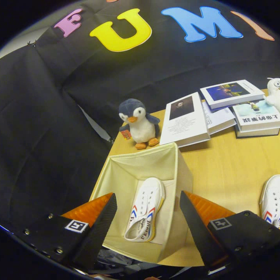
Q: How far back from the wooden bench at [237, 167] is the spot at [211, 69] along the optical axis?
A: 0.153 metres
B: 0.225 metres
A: B
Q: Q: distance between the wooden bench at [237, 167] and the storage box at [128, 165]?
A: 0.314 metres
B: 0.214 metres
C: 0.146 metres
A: A
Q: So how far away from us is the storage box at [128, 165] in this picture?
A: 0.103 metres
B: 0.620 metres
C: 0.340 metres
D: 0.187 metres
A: C
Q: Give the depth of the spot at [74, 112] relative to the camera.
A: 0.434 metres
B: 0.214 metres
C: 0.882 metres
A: C
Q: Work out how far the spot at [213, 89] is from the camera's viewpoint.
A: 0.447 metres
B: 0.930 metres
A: A
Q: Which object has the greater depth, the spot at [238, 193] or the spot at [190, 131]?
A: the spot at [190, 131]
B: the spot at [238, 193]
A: A
